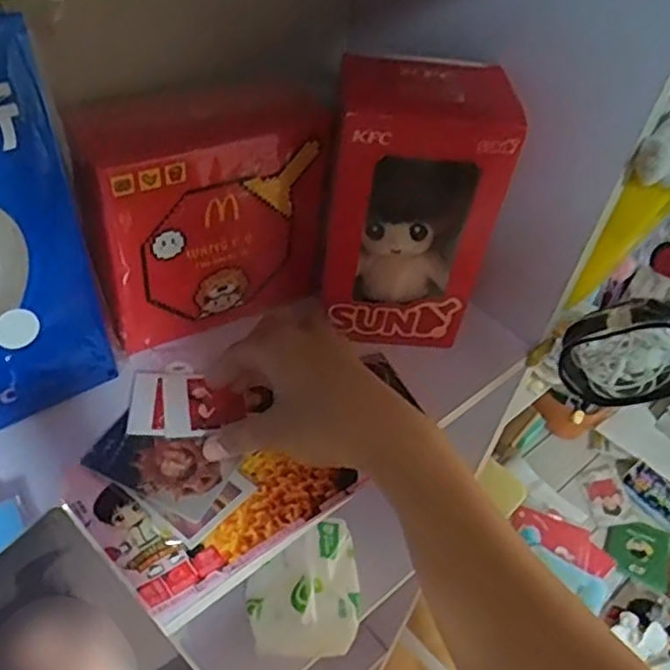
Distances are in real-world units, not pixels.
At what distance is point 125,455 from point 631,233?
0.363 metres

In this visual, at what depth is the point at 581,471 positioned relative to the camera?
3.178 feet

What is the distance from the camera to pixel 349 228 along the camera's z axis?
43.0 cm

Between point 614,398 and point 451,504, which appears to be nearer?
point 451,504

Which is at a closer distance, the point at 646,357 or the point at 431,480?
the point at 431,480

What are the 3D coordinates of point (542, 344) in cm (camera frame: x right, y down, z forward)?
(15.3, 0.8, 50.0)

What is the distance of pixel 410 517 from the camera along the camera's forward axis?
0.340m

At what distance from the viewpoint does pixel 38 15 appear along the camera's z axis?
1.053 feet

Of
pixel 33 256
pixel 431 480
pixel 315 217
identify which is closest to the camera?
pixel 431 480

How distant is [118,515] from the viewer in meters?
0.381

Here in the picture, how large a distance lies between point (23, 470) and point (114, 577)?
0.247 m

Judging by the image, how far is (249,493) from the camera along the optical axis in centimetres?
40.2

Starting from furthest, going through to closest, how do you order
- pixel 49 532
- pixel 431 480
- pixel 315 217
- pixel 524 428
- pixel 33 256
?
pixel 524 428 > pixel 315 217 > pixel 33 256 > pixel 431 480 > pixel 49 532

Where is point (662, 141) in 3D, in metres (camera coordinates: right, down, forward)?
(0.183, -0.108, 0.384)

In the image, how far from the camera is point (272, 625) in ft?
2.020

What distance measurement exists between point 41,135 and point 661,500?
2.884 ft

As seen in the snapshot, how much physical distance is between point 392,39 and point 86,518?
1.405 feet

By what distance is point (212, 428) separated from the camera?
0.427 m

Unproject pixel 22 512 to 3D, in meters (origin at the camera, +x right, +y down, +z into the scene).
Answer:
(-0.168, 0.095, 0.351)

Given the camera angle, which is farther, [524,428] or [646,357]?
[524,428]

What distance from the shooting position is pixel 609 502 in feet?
3.025

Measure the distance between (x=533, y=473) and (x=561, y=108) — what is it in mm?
556

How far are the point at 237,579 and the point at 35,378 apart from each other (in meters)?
0.176
